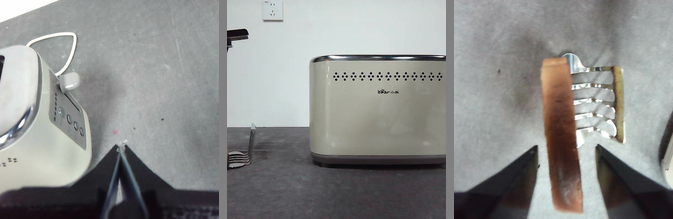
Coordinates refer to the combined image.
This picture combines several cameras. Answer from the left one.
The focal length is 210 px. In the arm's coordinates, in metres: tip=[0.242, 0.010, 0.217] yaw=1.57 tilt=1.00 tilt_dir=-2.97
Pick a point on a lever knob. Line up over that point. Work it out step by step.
Lever knob: pixel (69, 81)
Spot straight below the gripper: (159, 206)
Offset right in the picture ≈ -0.093 m
Offset up in the picture ≈ 0.135 m
Picture right, in the arm's axes = (cos(yaw), sin(yaw)) = (cos(1.57), sin(1.57)) = (0.001, 1.000)
Picture up, in the arm's axes = (-sin(yaw), cos(yaw)) = (-1.000, 0.001)
Move = offset right × picture right + offset up × picture up = -0.093 × (0.001, 1.000) + 0.135 × (-1.000, 0.001) = (-0.135, -0.093) m
Goal = tip + move = (0.242, 0.010) + (-0.135, -0.093) = (0.107, -0.083) m
Distance to move = √((-0.135)² + (-0.093)²) = 0.164 m
Lined up before moving (within 0.02 m)? 0.164 ≥ 0.02, so no
